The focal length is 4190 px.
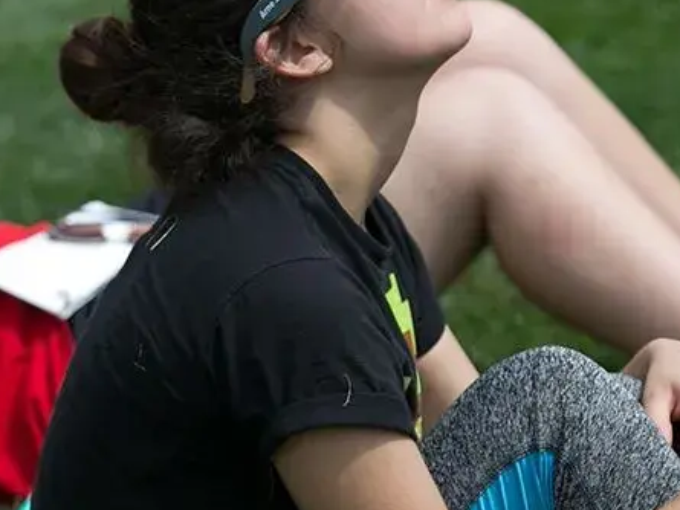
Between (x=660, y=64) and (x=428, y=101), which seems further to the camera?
(x=660, y=64)

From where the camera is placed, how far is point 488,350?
398 inches

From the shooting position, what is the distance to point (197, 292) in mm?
5061

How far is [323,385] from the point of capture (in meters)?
4.84

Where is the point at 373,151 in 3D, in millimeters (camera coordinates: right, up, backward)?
(44, 135, -5476)

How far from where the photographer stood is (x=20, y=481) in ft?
28.9

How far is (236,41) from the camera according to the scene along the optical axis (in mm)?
5402

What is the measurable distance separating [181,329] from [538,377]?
1.81 ft

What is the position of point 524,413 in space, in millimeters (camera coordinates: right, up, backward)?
(236, -202, -5356)

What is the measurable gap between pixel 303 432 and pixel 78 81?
1164 mm

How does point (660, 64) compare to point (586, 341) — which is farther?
point (660, 64)

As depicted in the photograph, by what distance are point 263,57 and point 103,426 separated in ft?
1.69

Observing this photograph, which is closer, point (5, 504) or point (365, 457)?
point (365, 457)

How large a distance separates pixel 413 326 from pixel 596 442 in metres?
0.92

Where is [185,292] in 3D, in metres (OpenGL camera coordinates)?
(-0.19, -0.05, -5.09)

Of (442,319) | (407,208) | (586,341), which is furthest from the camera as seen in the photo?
(586,341)

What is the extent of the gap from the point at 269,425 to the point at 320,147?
63cm

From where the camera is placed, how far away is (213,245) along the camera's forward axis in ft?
16.7

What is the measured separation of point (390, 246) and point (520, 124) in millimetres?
2275

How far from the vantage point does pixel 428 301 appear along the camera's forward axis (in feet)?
20.7

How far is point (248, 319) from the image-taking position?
495 cm

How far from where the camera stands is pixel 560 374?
5.38 m

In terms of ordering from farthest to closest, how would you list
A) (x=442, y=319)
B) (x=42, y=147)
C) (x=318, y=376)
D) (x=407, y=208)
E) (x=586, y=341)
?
(x=42, y=147) → (x=586, y=341) → (x=407, y=208) → (x=442, y=319) → (x=318, y=376)
